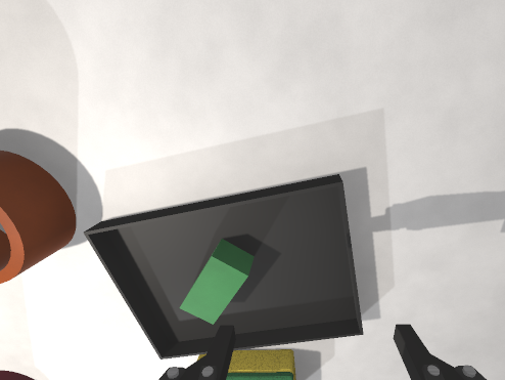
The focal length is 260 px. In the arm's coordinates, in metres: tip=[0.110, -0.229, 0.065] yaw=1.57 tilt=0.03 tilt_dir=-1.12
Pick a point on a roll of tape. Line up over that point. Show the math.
Roll of tape: pixel (20, 212)
Where the gripper would land: (309, 244)
Offset right in the picture ≈ -0.203 m
Offset up in the picture ≈ 0.047 m
Picture right, in the arm's axes = (cos(yaw), sin(yaw)) = (cos(1.57), sin(1.57)) = (0.001, 1.000)
Picture up, in the arm's axes = (-sin(yaw), cos(yaw)) = (-1.000, 0.001)
Move = offset right * picture right + offset up * picture up = -0.203 * (0.001, 1.000) + 0.047 * (-1.000, 0.001) = (-0.047, -0.203) m
Goal = tip + move = (0.110, -0.229) + (-0.047, -0.203) = (0.063, -0.432) m
Distance to move = sqrt((-0.047)^2 + (-0.203)^2) = 0.208 m
Lined up already (within 0.02 m)? 0.208 >= 0.02, so no
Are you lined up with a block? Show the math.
Block: pixel (218, 282)
Where the gripper would land: (309, 244)
Offset right in the picture ≈ -0.074 m
Offset up in the picture ≈ -0.019 m
Picture right, in the arm's axes = (cos(yaw), sin(yaw)) = (cos(1.57), sin(1.57)) = (0.001, 1.000)
Picture up, in the arm's axes = (-sin(yaw), cos(yaw)) = (-1.000, 0.001)
Move = offset right * picture right + offset up * picture up = -0.074 * (0.001, 1.000) + (-0.019) * (-1.000, 0.001) = (0.019, -0.074) m
Goal = tip + move = (0.110, -0.229) + (0.019, -0.074) = (0.129, -0.303) m
Distance to move = sqrt(0.019^2 + (-0.074)^2) = 0.076 m
Lined up (within 0.02 m)? 0.076 >= 0.02, so no
